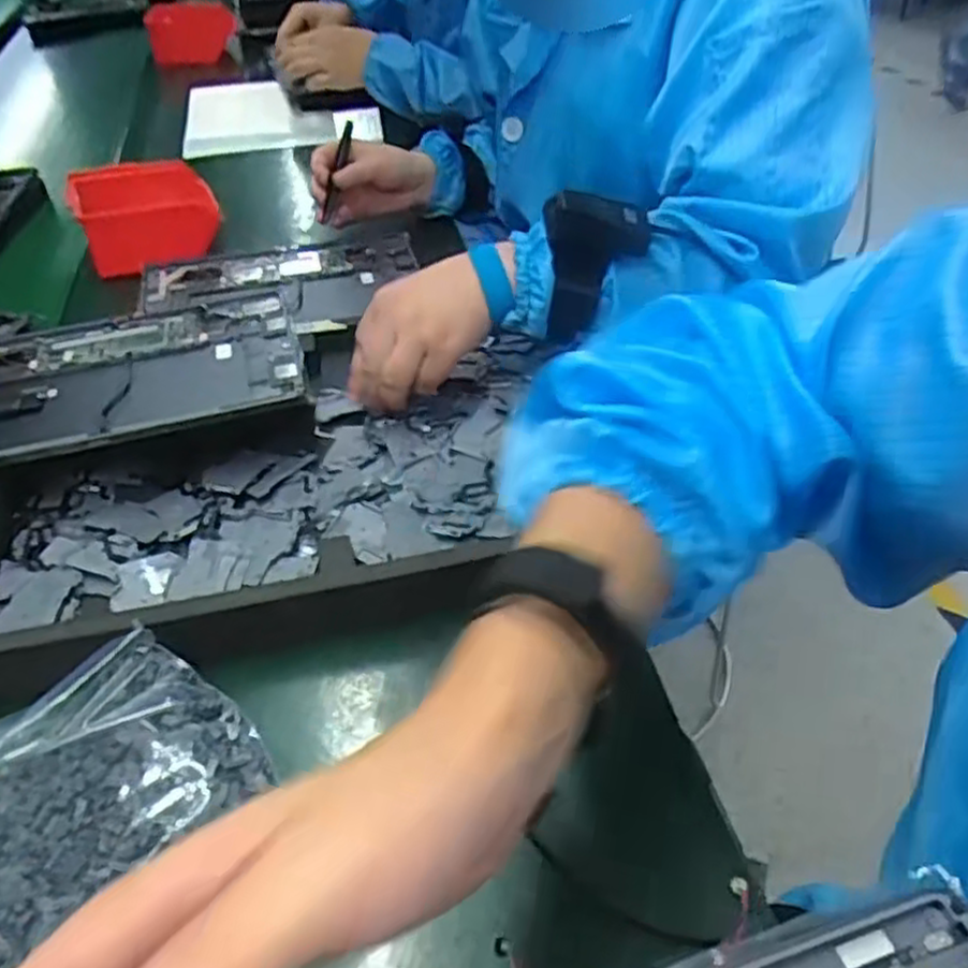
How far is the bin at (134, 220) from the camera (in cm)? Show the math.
Edges: (72, 214), (222, 214)
Actual span ≈ 14.9 cm
Apparent span = 222 - 72 = 150 px
Focal length ≈ 810 px
Distance = focal length · actual span / apparent span = 810 · 14.9 / 150 = 80.5 cm
